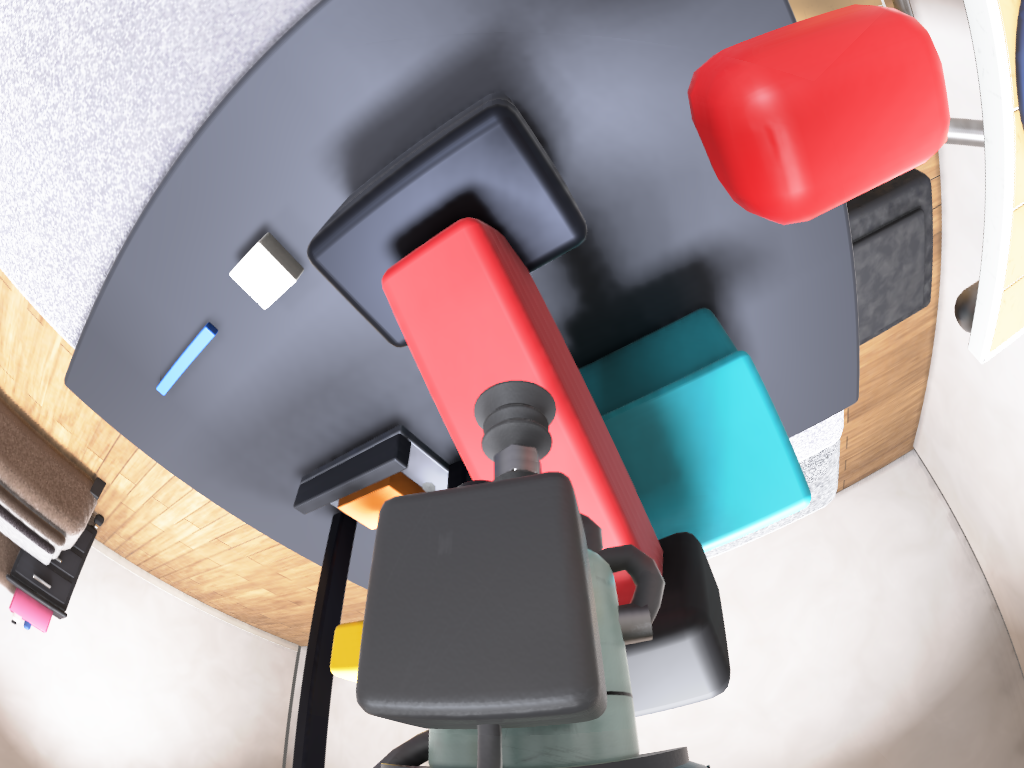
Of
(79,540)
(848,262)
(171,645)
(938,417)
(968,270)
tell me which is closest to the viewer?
(848,262)

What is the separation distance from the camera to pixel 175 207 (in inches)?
11.02

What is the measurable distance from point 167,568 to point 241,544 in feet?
4.64

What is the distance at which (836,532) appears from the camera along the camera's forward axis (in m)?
2.16

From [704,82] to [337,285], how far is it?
0.21 metres

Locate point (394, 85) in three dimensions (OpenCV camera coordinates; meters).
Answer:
(-0.078, -0.199, 0.245)

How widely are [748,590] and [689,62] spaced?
9.430 feet

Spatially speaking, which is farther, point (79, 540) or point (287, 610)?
point (287, 610)

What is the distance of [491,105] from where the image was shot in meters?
0.19

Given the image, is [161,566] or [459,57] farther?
[161,566]

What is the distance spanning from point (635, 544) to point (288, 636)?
5.12 metres

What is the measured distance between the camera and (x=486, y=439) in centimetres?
12.2

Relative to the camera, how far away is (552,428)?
189mm

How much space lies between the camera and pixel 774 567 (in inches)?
89.92

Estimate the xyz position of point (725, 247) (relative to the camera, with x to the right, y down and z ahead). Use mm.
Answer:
(178, -114, 333)

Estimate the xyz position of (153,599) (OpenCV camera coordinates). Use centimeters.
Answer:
(-334.7, 201.2, 288.7)

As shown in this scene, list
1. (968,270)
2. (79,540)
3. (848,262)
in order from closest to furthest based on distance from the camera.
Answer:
(848,262), (968,270), (79,540)

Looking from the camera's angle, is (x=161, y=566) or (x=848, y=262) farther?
(x=161, y=566)

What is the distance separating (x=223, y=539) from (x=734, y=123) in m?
3.18

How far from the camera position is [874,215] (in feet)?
2.74

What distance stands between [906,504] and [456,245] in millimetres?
3126

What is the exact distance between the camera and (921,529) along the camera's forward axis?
1.78 metres

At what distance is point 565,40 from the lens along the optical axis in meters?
0.23
